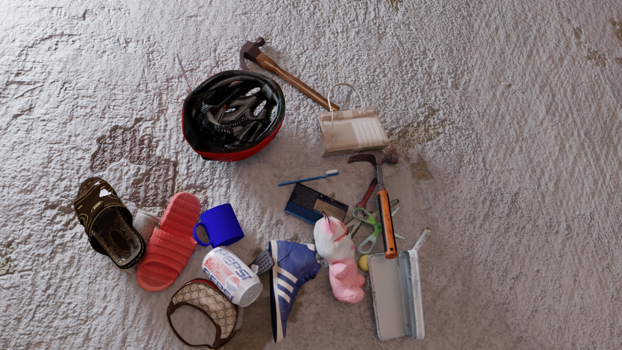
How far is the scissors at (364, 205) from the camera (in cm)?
116.4
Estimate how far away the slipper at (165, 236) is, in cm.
102.6
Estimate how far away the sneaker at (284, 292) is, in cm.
104.2
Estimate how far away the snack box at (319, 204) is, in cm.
114.2
